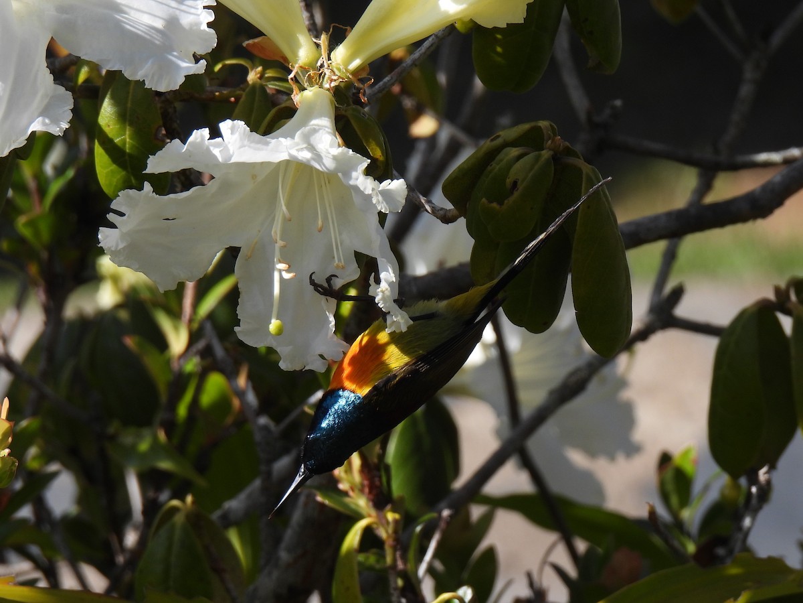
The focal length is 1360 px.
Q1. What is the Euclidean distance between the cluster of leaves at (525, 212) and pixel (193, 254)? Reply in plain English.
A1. That's roughly 3.8 inches.

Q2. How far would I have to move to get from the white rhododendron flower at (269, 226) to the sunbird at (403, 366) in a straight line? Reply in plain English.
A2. It's about 2.5 inches.

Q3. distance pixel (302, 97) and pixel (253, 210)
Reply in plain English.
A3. That's roughly 1.8 inches.

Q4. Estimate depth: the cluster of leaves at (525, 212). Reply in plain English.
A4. I'd say 14.7 inches.

